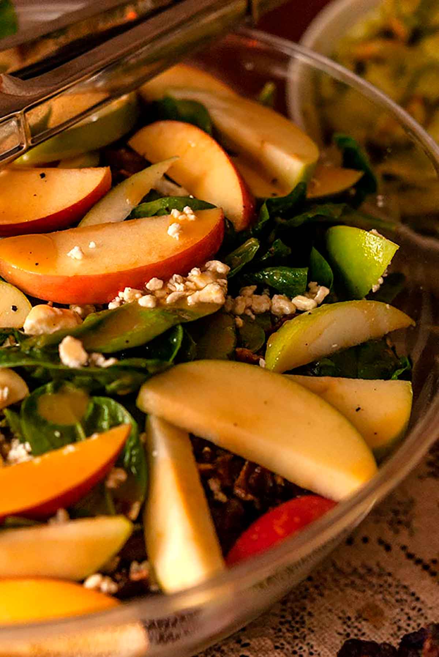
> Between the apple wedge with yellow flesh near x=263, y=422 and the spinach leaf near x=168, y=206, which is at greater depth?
The spinach leaf
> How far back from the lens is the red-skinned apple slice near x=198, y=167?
Approx. 41.8 cm
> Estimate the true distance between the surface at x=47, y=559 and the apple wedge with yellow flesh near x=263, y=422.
Approx. 7.5 cm
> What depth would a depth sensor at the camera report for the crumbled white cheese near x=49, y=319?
Approx. 35.7 cm
